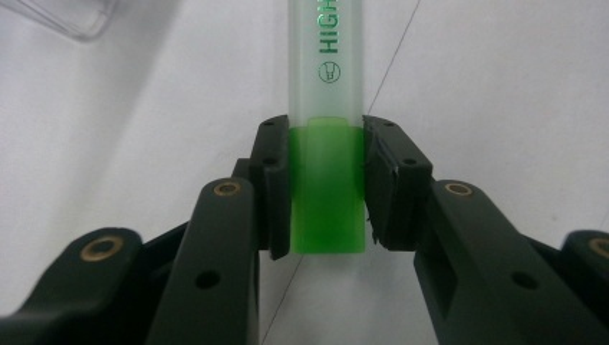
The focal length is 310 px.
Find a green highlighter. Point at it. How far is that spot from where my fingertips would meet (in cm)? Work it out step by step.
Where the fingertips would meet: at (318, 159), depth ≈ 10.8 cm
Green highlighter: at (326, 134), depth ≈ 9.0 cm
Forward = object depth - fingertip depth = 9.0 - 10.8 = -1.8 cm
Right of the fingertips ≈ 0.2 cm
Down from the fingertips ≈ -0.6 cm
Straight-line distance = √(forward² + right² + down²) = √((-1.8)² + 0.2² + (-0.6)²) = 1.9 cm
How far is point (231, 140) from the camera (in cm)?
11.5
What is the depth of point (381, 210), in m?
0.085
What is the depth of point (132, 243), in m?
0.063
